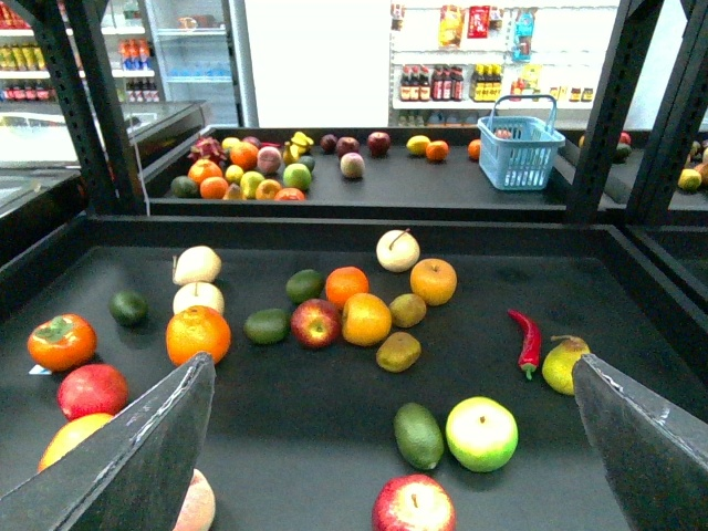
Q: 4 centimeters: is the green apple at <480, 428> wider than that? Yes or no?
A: yes
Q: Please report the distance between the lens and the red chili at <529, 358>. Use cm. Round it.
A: 66 centimeters
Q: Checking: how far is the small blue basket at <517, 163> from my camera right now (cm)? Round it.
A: 135 centimeters
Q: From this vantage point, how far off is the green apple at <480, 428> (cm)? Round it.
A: 51 centimeters
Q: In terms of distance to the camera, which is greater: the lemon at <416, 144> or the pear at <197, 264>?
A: the lemon
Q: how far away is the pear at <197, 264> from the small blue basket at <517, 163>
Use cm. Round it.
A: 100 centimeters
